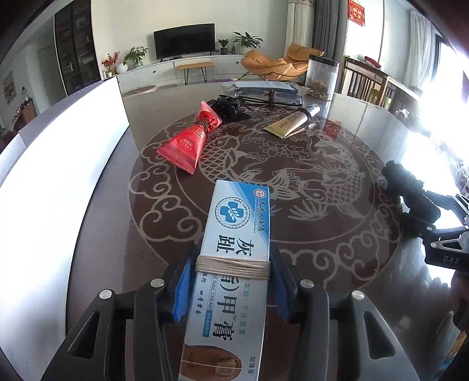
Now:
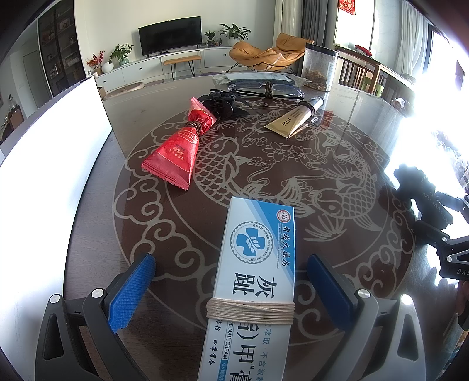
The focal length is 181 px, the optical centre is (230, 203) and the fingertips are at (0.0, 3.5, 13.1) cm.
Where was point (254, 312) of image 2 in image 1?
[234, 266]
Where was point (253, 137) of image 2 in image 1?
[253, 136]
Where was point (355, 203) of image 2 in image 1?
[339, 193]
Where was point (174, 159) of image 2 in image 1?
[184, 149]
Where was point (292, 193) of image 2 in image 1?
[281, 181]
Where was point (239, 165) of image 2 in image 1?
[238, 157]
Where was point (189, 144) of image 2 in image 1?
[197, 138]
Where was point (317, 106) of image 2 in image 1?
[313, 112]
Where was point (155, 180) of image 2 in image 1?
[166, 166]
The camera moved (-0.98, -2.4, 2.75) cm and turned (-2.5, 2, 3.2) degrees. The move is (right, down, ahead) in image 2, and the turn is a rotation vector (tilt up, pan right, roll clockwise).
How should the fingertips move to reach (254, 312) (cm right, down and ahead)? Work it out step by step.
Match in image 1: (234, 266)
Lens distortion: too large to triangulate
Depth ≈ 7.2 cm
Right of the camera ≈ 1.1 cm
Down from the camera ≈ 5.0 cm
Offset = (right, down, depth) - fingertips = (1.1, 5.0, 7.2) - (0.0, 3.5, 13.1) = (1.1, 1.5, -5.9) cm
If I closed now, would that point be between the fingertips? no
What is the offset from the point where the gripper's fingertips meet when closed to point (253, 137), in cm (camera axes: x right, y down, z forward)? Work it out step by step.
Match in image 1: (253, 136)
Lens distortion: small
Corrected for the turn = (253, 136) rotated by (2.5, -2, -3.2) degrees = (243, 126)
Disparity in y = 126 - 137 = -11 px
Pixels from centre = 126 - 203 = -77 px
Depth = (focal length * move down - pixels from centre * move ahead) / disparity = (181 * (-2.4) - (-77) * 2.75) / (-11) = (-434.4 - (-211.75)) / (-11) = -222.65 / (-11) = 20.2 cm
Right of the camera ≈ 2.8 cm
Down from the camera ≈ -7.8 cm
Offset = (right, down, depth) - fingertips = (2.8, -7.8, 20.2) - (0.0, 3.5, 13.1) = (2.8, -11.3, 7.1) cm
If I closed now, would that point be between the fingertips? no
